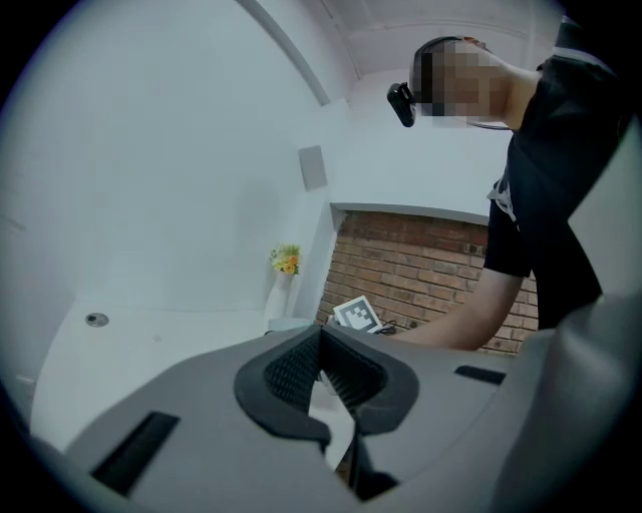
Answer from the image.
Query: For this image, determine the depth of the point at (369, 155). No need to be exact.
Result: 73 centimetres.
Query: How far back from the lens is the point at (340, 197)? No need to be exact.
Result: 76 centimetres, roughly.
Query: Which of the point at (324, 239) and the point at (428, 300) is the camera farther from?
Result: the point at (324, 239)
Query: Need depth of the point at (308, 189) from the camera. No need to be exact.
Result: 81 centimetres, roughly.
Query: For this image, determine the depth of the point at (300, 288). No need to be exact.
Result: It's 71 centimetres away.
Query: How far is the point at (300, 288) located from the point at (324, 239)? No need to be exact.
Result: My estimate is 28 centimetres.
